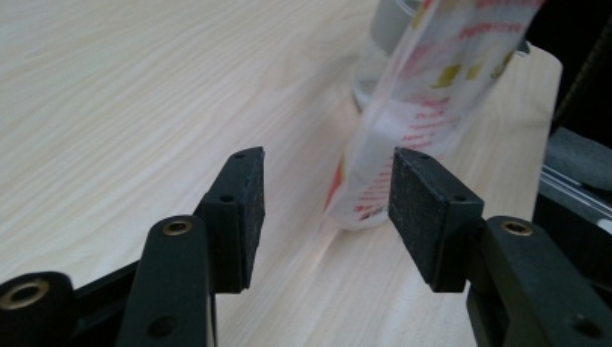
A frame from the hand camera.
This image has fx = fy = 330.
Q: Give me the direct distance from the container at (388, 29) to the surface at (332, 42). In inches, please. Round it. Leave out the unit.
A: 5
Q: The container at (388, 29) is it farther from camera than the surface at (207, 257)?
A: Yes
Q: How much distance separates the camera from the surface at (478, 128) (inches)? Round it. Leave out the unit.
A: 13
Q: Depth of the surface at (609, 178) minus depth of the surface at (284, 12) (inches)? Round it. Leave out the unit.
A: 32
Q: Could you check if the surface at (332, 42) is closer to the camera than 6 inches?
A: No
